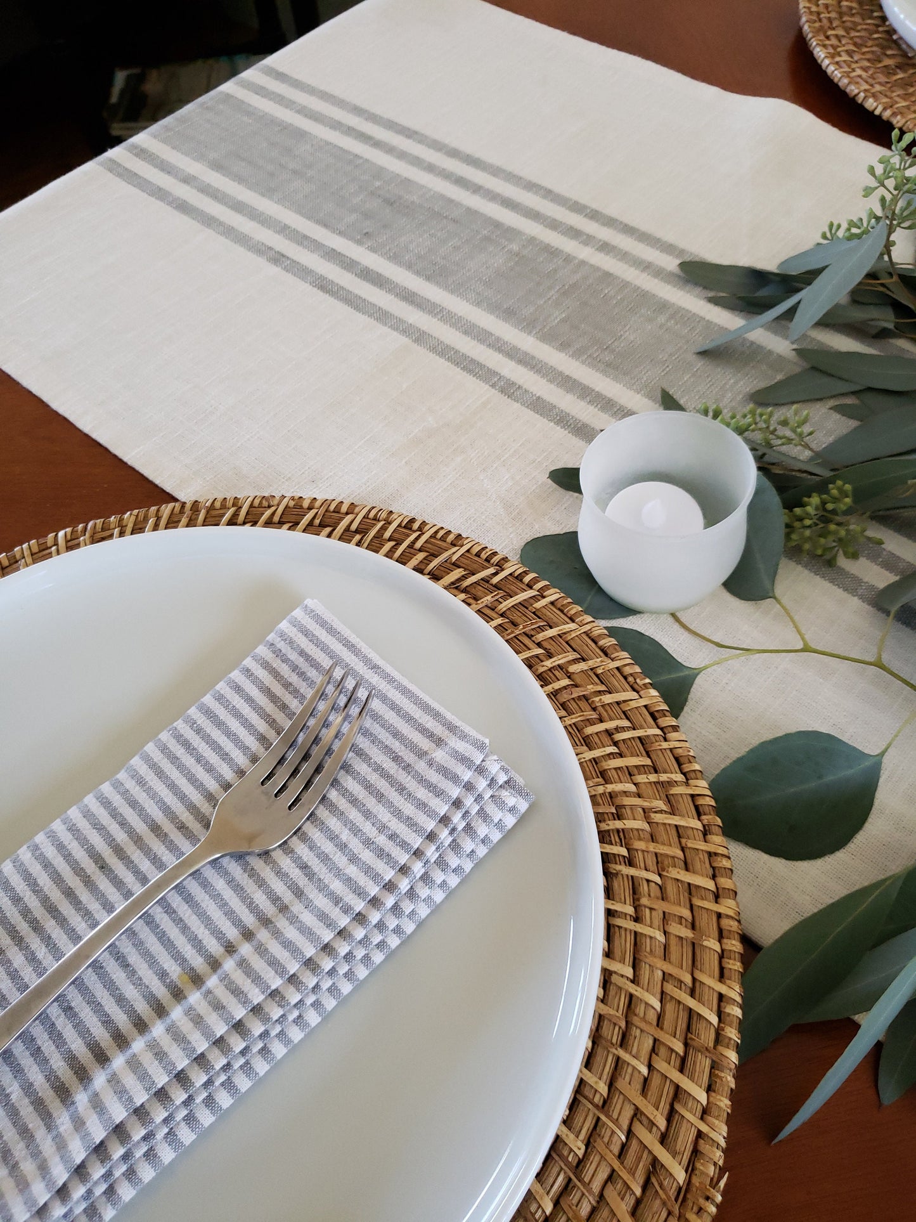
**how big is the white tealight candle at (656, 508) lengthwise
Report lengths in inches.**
1.5 in

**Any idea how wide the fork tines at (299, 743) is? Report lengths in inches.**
0.9 in

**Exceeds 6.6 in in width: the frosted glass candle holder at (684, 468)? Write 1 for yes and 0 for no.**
0

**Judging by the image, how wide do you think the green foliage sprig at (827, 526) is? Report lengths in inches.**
1.7 in

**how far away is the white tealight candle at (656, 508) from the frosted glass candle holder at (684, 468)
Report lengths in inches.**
1.3 in

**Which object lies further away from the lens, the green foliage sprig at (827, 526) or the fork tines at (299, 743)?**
the green foliage sprig

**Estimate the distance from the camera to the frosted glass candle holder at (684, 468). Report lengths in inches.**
21.4 in

